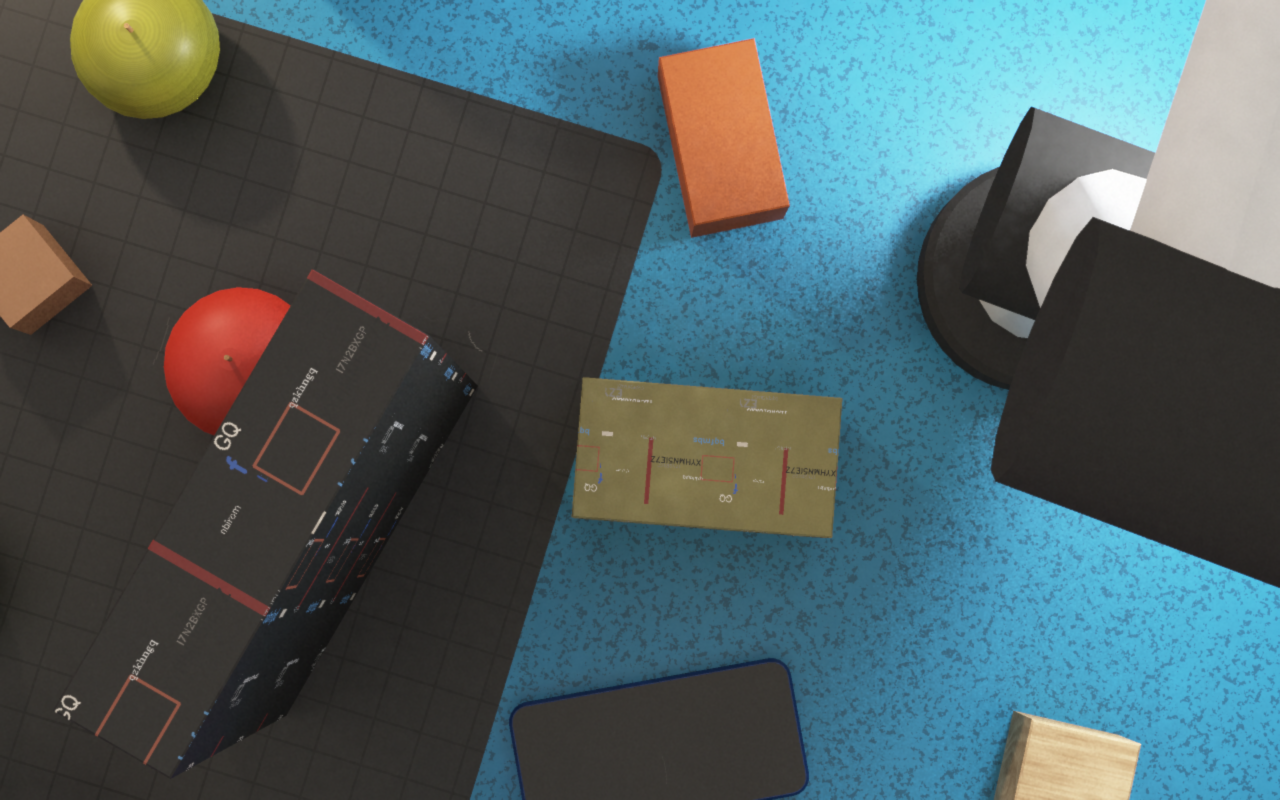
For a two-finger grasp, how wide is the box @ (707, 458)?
That'd be about 6.7 cm.
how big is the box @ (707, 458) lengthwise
close to 12.5 cm
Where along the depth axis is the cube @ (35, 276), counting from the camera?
Estimated at 113.4 cm.
